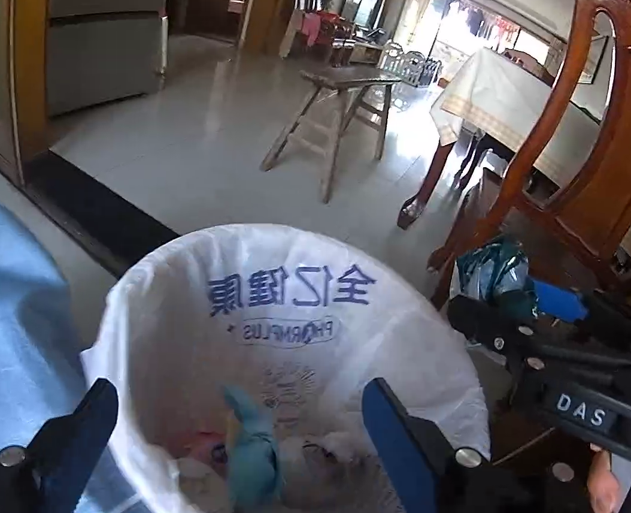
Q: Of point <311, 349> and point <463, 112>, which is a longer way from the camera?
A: I think point <463, 112>.
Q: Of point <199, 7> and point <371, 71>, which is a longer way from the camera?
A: I think point <199, 7>.
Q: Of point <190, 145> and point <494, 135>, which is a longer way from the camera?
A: I think point <190, 145>.
